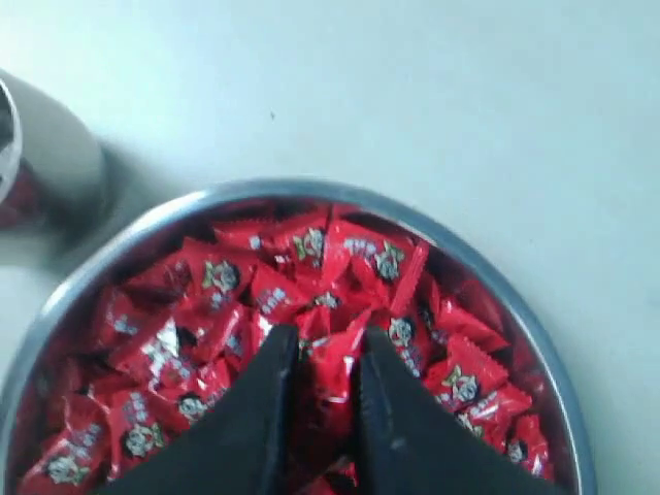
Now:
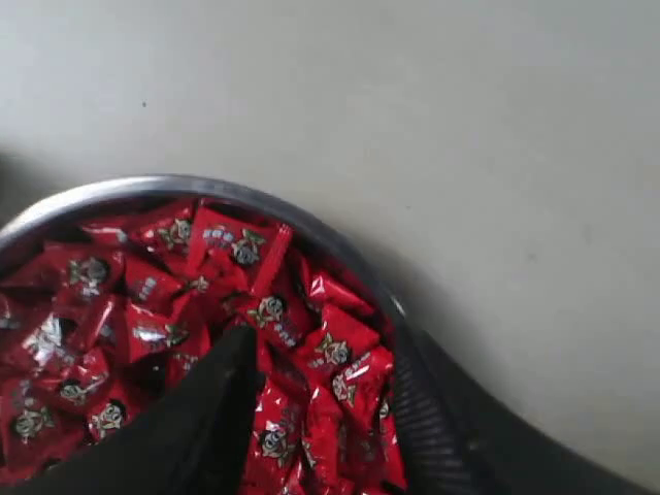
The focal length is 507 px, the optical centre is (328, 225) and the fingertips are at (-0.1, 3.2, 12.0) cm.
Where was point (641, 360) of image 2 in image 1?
out of view
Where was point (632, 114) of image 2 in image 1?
out of view
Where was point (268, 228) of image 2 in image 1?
[406, 244]
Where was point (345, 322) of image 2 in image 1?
[474, 354]
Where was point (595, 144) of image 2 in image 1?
out of view
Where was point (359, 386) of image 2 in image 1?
[486, 427]
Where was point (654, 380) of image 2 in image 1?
out of view
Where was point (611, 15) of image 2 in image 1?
out of view
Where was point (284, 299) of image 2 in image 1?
[413, 324]
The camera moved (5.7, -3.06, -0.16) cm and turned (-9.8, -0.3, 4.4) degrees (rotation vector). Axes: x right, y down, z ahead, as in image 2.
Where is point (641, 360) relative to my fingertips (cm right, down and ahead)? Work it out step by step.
Same point in image 1: out of view, so can't triangulate
Estimated depth ≈ 22.8 cm
Right of the camera ≈ 13.9 cm
Down from the camera ≈ 6.0 cm
Offset = (right, down, depth) - fingertips = (13.9, 6.0, 22.8) - (-0.1, 3.2, 12.0) = (14.0, 2.8, 10.8) cm
Would the fingertips close on that exact spot? no
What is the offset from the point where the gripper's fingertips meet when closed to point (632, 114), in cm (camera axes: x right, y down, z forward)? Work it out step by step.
Same point in image 1: out of view, so can't triangulate
Estimated depth ≈ 23.1 cm
Right of the camera ≈ 13.7 cm
Down from the camera ≈ -5.0 cm
Offset = (right, down, depth) - fingertips = (13.7, -5.0, 23.1) - (-0.1, 3.2, 12.0) = (13.8, -8.2, 11.1) cm
Would the fingertips close on that exact spot? no
